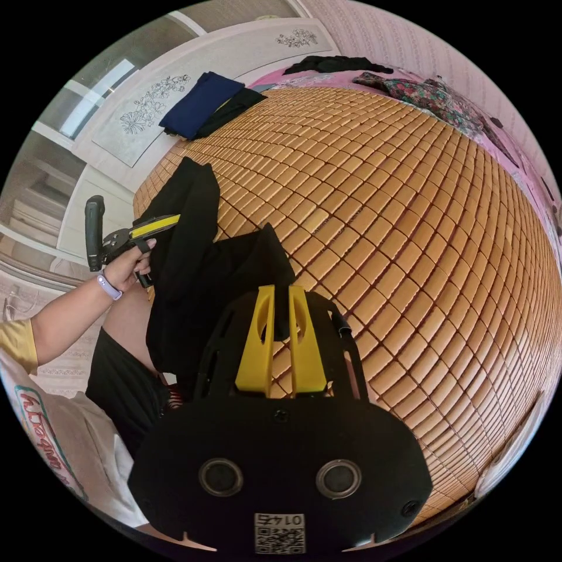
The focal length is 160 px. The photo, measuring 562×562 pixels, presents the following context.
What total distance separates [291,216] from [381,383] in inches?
9.19

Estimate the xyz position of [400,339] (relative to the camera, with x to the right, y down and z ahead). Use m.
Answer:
(0.128, 0.057, 0.143)

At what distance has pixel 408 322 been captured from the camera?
144 mm

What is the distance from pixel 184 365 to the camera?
240mm

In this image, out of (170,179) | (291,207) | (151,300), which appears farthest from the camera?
(170,179)

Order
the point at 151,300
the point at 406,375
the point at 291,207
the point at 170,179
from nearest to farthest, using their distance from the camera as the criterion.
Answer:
the point at 406,375 → the point at 291,207 → the point at 151,300 → the point at 170,179

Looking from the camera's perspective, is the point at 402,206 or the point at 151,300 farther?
the point at 151,300

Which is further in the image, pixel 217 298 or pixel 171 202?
pixel 171 202

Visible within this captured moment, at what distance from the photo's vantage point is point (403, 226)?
16.4 centimetres

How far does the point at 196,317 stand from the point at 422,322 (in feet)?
1.00

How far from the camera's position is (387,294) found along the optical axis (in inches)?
6.25

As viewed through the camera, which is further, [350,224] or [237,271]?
[237,271]

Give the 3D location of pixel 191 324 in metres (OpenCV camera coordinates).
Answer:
(-0.144, 0.060, 0.236)

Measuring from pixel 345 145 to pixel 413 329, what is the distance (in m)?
0.30

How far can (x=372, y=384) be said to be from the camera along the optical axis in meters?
0.14

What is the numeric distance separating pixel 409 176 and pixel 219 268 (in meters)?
0.32

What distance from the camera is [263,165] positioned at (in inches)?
10.08

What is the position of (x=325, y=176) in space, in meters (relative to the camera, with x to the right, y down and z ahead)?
(0.067, -0.165, 0.210)

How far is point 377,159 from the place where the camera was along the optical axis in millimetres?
187

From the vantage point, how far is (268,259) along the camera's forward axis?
0.671 ft

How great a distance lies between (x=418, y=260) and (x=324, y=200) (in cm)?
14.4

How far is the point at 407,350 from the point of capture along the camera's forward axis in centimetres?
13.8

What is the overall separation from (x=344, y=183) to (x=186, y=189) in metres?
0.36
